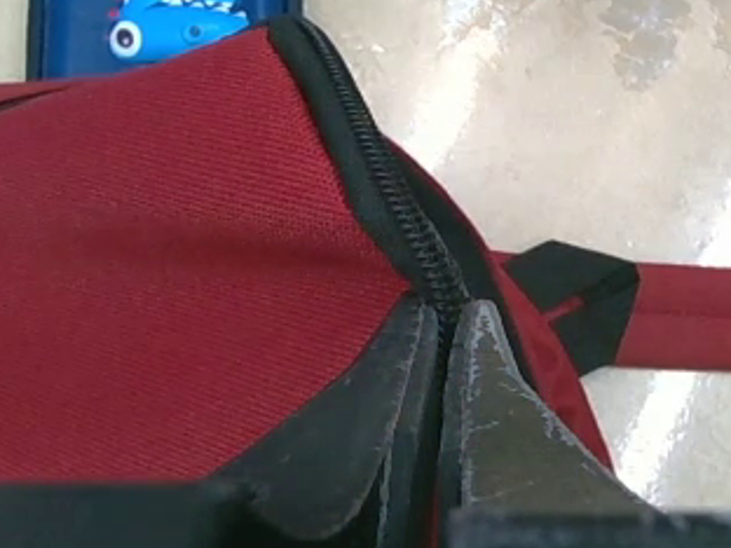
depth of point (593, 209)
Answer in mm. A rough figure will do. Answer in a sentence.

The depth at point (593, 209) is 384 mm.

Report the depth value at point (284, 111). Answer in mm. A rough figure will do. Answer in a sentence.

Seen from the camera, point (284, 111) lies at a depth of 178 mm.

Pick the nearer of point (558, 101) and point (418, 478). Answer in a sentence.

Of point (558, 101) and point (418, 478), the camera is closer to point (418, 478).

distance point (284, 111) and point (425, 122)
Answer in mm. A rough figure will do. Answer in a sentence.

Point (284, 111) and point (425, 122) sit about 222 mm from each other.

So is point (425, 122) further from the camera than 270 mm, would you say?

Yes.

How far does the camera sit from point (336, 92) (mm)? A rough figure will do. Answer in a sentence.

From the viewpoint of this photo, point (336, 92) is 173 mm away.

